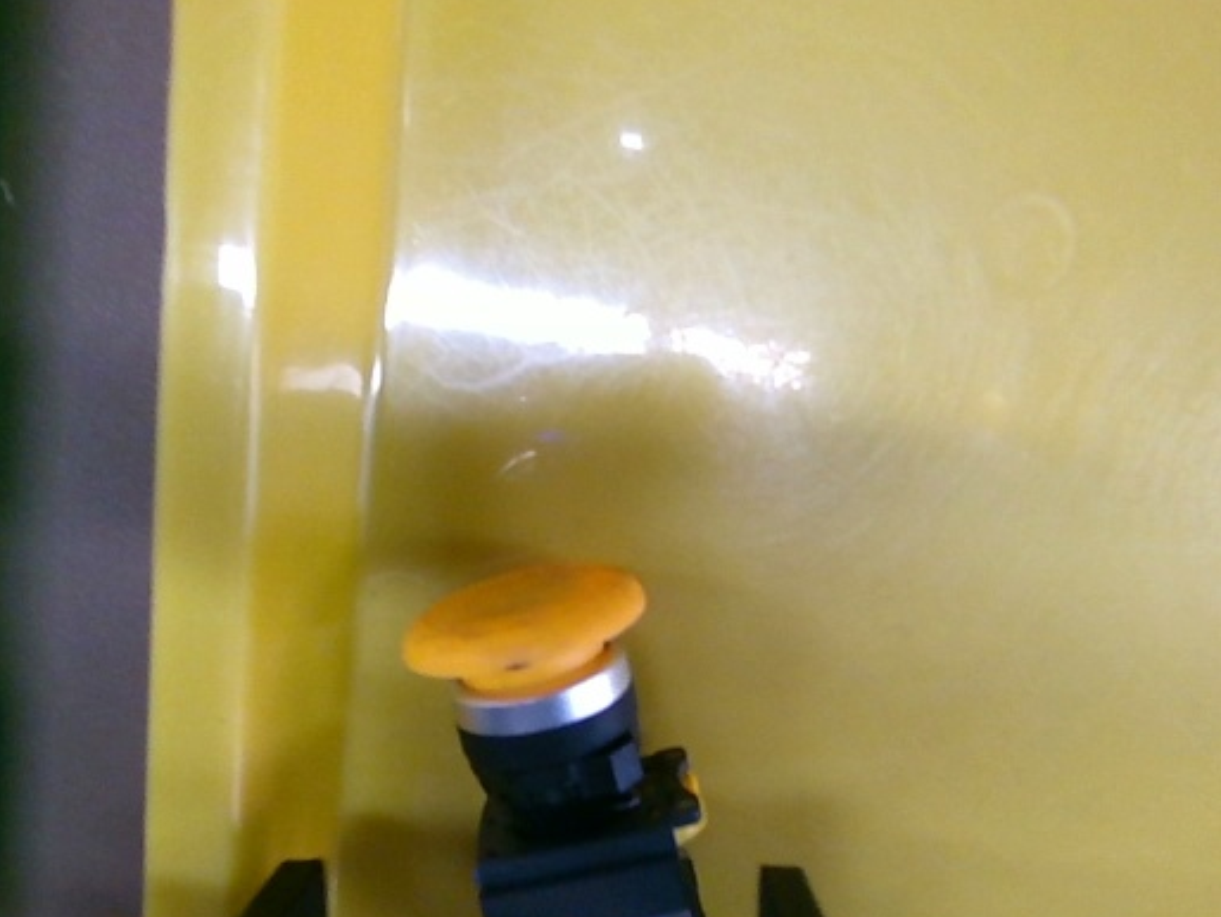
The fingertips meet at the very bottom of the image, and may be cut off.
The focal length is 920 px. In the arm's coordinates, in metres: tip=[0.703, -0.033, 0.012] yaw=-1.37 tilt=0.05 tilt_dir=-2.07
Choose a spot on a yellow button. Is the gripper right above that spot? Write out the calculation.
Yellow button: pixel (554, 806)
Going straight down, the gripper lands at: (548, 903)
Error right in the image ~ 0.002 m
Error up in the image ~ 0.024 m
Image right, in the arm's axes = (cos(yaw), sin(yaw)) = (cos(-1.37), sin(-1.37)) = (0.199, -0.980)
Image up, in the arm's axes = (-sin(yaw), cos(yaw)) = (0.980, 0.199)
Move = error right * image right + error up * image up = 0.002 * (0.199, -0.980) + 0.024 * (0.980, 0.199) = (0.024, 0.003) m
Goal = tip + move = (0.703, -0.033) + (0.024, 0.003) = (0.727, -0.030) m
Distance to move = sqrt(0.024**2 + 0.003**2) = 0.024 m
Lined up (within 0.02 m)? 0.024 >= 0.02, so no
